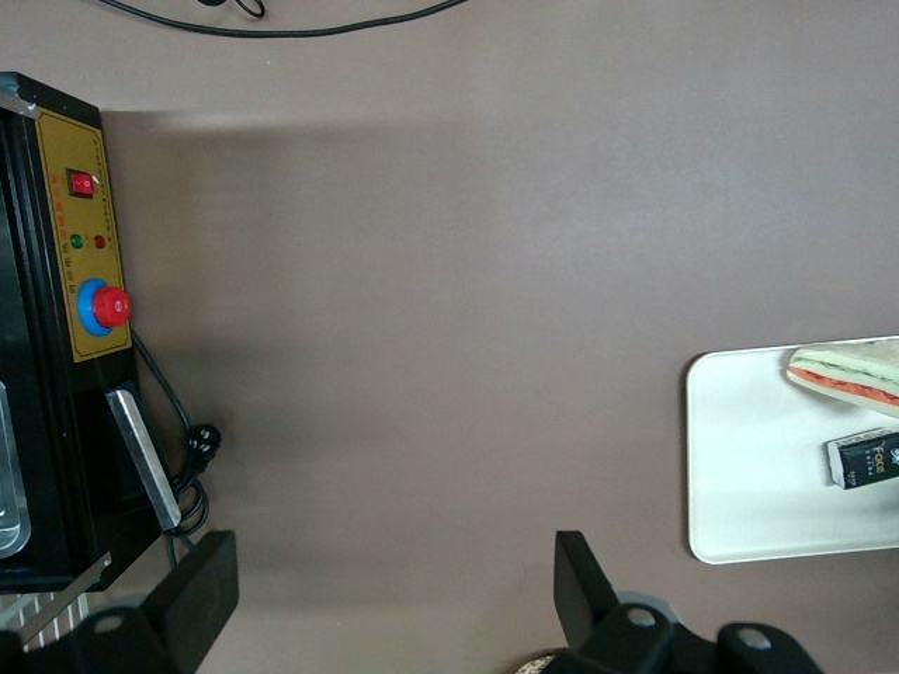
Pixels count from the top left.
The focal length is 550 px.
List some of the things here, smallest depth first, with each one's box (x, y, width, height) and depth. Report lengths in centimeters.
- sandwich: [787, 338, 112, 79]; 53.2 cm
- black power plug: [187, 424, 35, 51]; 57.7 cm
- black small box: [826, 428, 73, 61]; 60.4 cm
- white rectangular tray: [687, 345, 212, 219]; 63.2 cm

